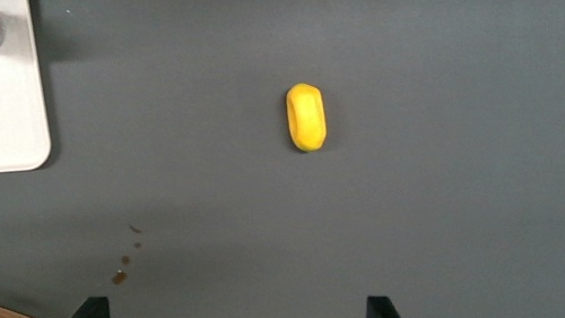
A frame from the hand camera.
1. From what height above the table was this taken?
55.8 cm
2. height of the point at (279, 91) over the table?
0.0 cm
